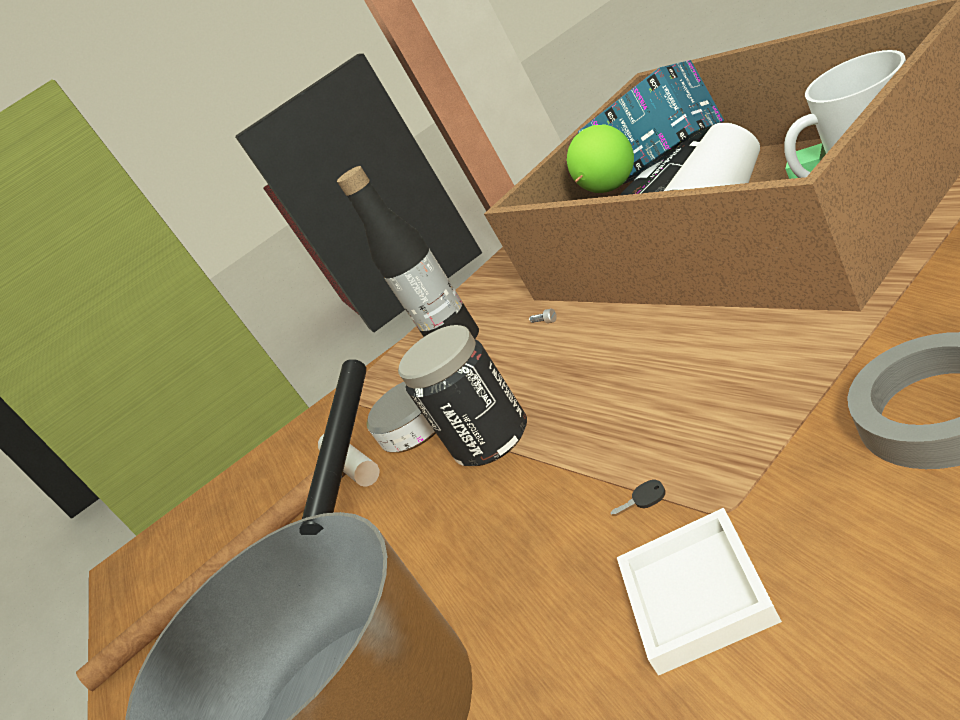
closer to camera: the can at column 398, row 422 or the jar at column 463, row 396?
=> That would be the jar.
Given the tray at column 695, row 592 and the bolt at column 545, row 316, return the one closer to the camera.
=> The tray is in front.
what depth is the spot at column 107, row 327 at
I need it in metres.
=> About 2.295 meters.
